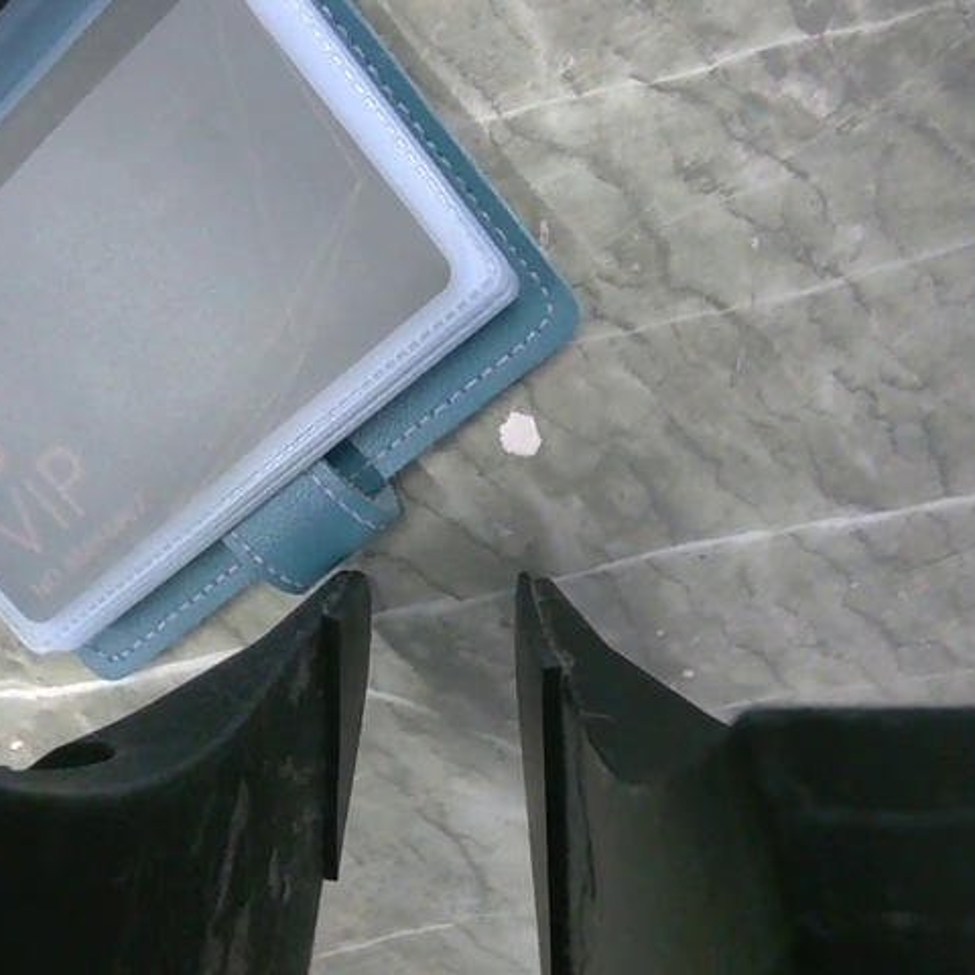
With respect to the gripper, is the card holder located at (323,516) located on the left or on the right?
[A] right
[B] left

[B]

